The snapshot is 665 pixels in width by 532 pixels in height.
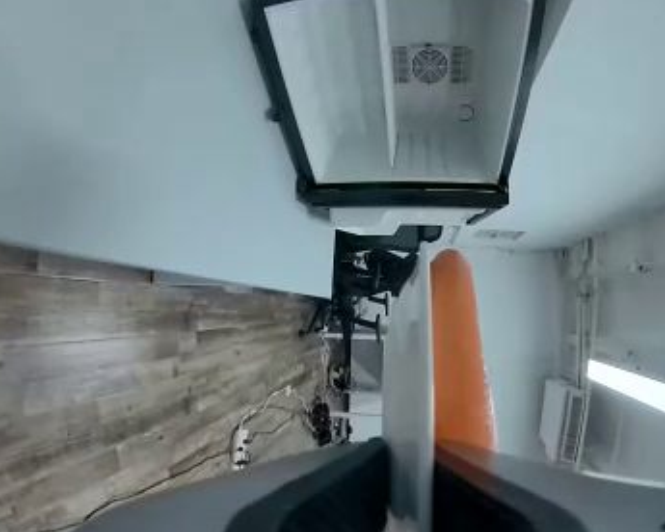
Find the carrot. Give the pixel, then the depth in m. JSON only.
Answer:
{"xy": [459, 351], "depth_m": 0.109}

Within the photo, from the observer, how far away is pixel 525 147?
4.446ft

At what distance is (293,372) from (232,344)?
3.109ft

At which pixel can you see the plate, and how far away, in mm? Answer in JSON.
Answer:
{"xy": [409, 398], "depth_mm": 94}

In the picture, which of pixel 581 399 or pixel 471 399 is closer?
pixel 471 399

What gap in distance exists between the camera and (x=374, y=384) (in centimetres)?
346.2

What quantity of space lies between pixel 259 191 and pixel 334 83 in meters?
0.37

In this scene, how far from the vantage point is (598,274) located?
244.0 centimetres

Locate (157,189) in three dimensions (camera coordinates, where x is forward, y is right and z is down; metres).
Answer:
(0.338, -0.214, -0.093)

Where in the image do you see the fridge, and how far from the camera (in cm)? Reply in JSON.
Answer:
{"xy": [401, 91], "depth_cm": 66.2}

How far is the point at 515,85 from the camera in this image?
40.2cm

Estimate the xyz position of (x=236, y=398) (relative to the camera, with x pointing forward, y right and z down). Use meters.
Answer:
(1.647, -0.600, 0.774)

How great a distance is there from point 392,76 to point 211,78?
435 millimetres

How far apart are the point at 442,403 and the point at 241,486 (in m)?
0.08

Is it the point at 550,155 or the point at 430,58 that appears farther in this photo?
the point at 550,155

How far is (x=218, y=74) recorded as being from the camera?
41.6 cm

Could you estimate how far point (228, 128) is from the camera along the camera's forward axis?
45.7 cm

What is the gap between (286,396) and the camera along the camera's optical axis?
7.450 feet

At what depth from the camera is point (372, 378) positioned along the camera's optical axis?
3472 mm

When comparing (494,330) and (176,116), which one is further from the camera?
(494,330)
